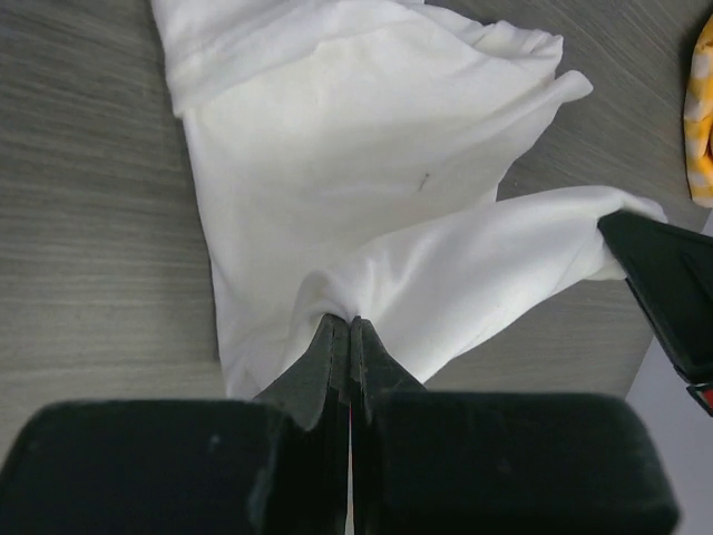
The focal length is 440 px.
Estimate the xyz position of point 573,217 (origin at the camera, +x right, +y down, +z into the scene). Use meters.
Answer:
(0.104, -0.025, 0.210)

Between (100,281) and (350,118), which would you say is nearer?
(100,281)

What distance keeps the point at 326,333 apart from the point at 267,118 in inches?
5.12

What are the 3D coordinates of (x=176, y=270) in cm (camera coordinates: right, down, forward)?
(-9.2, 0.0, 22.1)

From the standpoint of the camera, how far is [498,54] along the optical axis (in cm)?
26.2

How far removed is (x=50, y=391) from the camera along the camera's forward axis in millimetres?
206

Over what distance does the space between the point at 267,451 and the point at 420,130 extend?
24.0 cm

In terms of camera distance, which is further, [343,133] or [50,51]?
[343,133]

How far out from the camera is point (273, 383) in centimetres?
8.6

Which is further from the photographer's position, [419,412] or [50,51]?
[50,51]

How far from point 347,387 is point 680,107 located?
0.53m

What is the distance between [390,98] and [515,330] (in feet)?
0.88

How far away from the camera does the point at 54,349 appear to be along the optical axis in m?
0.20

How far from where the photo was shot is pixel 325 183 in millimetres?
235

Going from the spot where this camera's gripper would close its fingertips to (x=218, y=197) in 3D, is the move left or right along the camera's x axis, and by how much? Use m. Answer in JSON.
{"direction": "left", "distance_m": 0.064}

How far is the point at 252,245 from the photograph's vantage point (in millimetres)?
227

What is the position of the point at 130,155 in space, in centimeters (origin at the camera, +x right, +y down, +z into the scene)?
(-10.1, -5.1, 19.3)

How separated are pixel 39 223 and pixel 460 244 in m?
0.18

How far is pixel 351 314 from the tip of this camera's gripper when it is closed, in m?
0.01

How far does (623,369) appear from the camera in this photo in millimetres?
607

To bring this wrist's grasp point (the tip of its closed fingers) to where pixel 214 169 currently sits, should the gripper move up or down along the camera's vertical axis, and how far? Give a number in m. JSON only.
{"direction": "up", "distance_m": 0.065}

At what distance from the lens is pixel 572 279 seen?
21.5 cm

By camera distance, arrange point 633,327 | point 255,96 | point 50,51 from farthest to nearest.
1. point 633,327
2. point 255,96
3. point 50,51

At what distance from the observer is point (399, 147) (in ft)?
0.81

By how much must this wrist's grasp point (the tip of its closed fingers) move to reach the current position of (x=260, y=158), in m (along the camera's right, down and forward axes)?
(-0.044, -0.072, 0.064)

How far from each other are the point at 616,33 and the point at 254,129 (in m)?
0.33

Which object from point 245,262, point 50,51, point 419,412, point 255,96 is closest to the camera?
point 419,412
